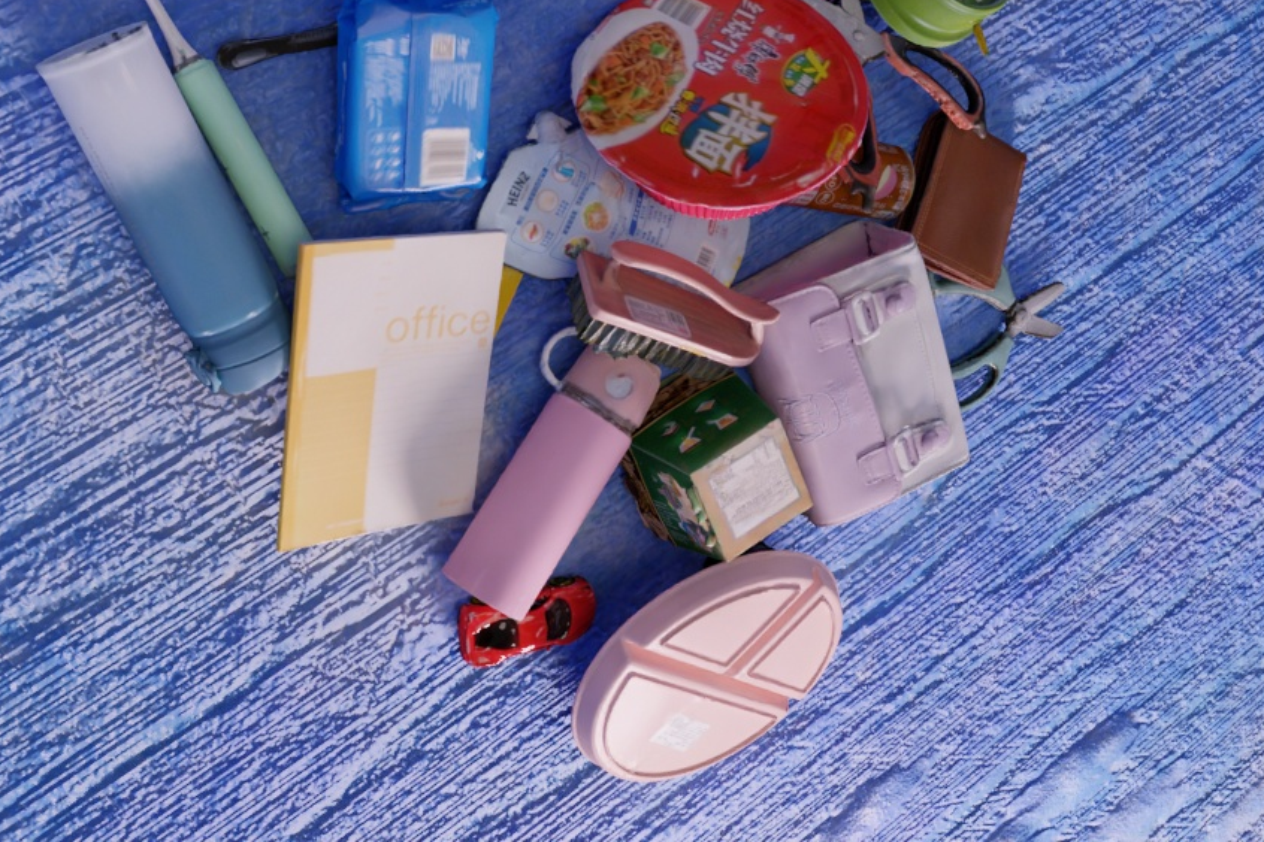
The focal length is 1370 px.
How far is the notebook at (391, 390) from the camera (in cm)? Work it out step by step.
Edges: (403, 236), (380, 531)
Real size across the view ≈ 19.0 cm
Apparent size = √((403 − 380)² + (531 − 236)²) = 296 px
Depth = focal length × real size / apparent size = 1370 × 19.0 / 296 = 87.9 cm
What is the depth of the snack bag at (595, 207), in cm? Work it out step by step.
Edges: (508, 153), (734, 279)
Real size across the view ≈ 17.9 cm
Apparent size = √((734 − 508)² + (279 − 153)²) = 259 px
Depth = focal length × real size / apparent size = 1370 × 17.9 / 259 = 94.7 cm
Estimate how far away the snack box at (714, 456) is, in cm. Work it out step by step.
Edges: (665, 384), (764, 540)
Real size across the view ≈ 13.4 cm
Apparent size = √((764 − 665)² + (540 − 384)²) = 185 px
Depth = focal length × real size / apparent size = 1370 × 13.4 / 185 = 99.2 cm
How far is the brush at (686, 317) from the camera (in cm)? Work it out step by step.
Edges: (576, 263), (778, 318)
Real size across the view ≈ 14.1 cm
Apparent size = √((778 − 576)² + (318 − 263)²) = 209 px
Depth = focal length × real size / apparent size = 1370 × 14.1 / 209 = 92.4 cm
